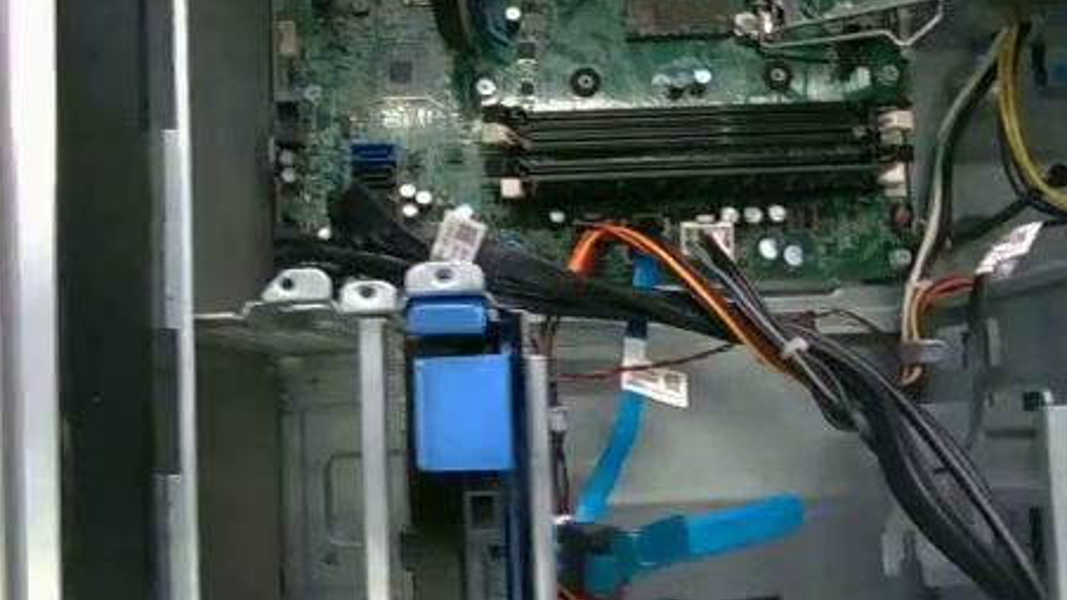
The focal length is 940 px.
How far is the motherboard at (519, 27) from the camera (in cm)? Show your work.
Physical size ≈ 24.6 cm
Edge pixels: (277, 27), (926, 27)
Size in the image = 926 − 277 = 649 px
Depth = focal length × physical size ÷ size in the image = 940 × 24.6 ÷ 649 = 35.6 cm
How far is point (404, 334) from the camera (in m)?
0.22
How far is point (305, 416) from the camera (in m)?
0.37
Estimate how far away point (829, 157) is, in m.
0.35
